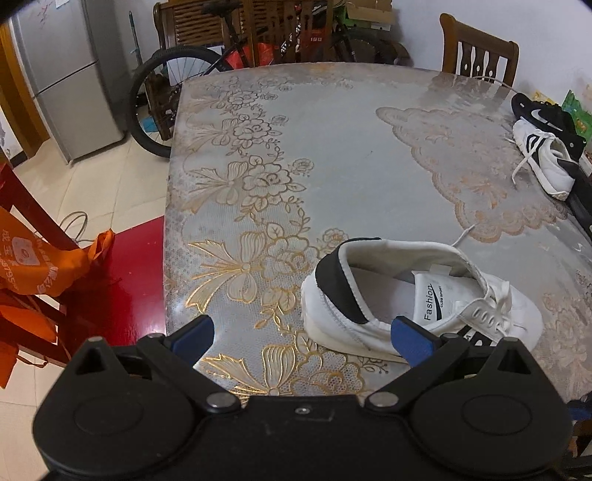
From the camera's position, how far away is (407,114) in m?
0.421

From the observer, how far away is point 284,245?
0.867 feet

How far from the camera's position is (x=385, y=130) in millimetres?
383

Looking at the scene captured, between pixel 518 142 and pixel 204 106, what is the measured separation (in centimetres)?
62.0

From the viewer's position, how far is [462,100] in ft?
1.643

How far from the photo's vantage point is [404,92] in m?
0.477

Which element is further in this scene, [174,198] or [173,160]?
[173,160]

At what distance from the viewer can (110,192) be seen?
1.279 m

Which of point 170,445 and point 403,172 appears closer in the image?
point 170,445

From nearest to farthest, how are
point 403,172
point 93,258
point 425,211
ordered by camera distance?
point 425,211 < point 403,172 < point 93,258

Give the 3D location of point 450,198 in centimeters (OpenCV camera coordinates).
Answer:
(18.8, -7.1, 31.2)

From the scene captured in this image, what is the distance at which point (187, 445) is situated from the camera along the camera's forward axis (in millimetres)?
44

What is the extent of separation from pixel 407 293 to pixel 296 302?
93mm

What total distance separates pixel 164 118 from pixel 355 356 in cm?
177.2

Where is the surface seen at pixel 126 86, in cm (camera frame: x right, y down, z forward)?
(-123.7, -117.5, 136.6)

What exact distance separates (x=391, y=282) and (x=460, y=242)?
0.468 feet

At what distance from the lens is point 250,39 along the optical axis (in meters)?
0.875
